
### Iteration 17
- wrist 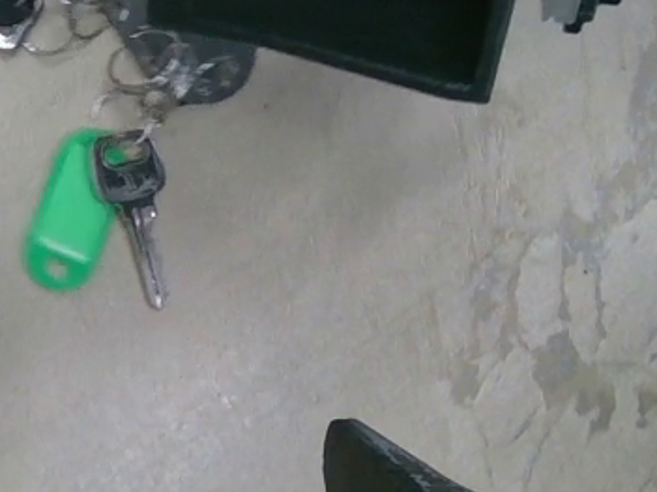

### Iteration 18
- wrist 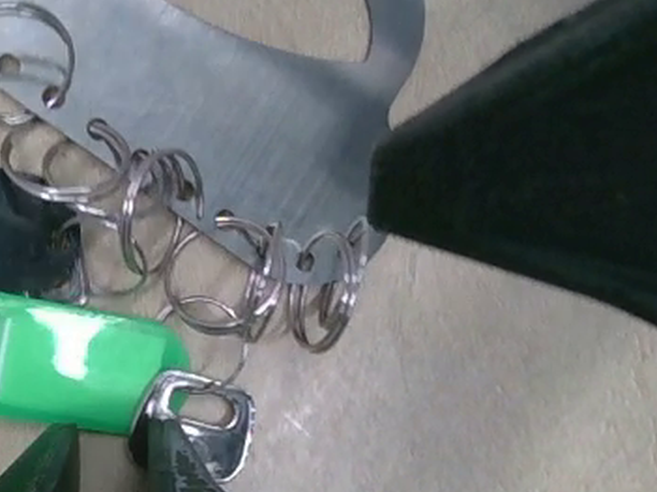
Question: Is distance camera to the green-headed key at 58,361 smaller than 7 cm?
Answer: no

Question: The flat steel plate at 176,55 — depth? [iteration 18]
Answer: Somewhere near 15.7 cm.

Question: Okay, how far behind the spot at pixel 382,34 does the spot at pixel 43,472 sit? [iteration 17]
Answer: 3.8 cm, approximately.

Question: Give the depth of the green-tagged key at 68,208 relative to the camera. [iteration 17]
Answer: Roughly 22.1 cm from the viewpoint.

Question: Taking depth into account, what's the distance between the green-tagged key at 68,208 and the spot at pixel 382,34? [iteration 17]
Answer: 10.1 cm

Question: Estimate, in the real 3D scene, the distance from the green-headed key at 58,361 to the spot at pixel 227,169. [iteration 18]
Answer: Around 5.1 cm.

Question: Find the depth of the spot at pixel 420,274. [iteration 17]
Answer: Looks like 29.6 cm.

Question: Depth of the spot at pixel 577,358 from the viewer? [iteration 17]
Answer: I'd say 33.6 cm.

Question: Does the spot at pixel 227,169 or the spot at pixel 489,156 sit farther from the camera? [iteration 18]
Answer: The spot at pixel 227,169 is further away.

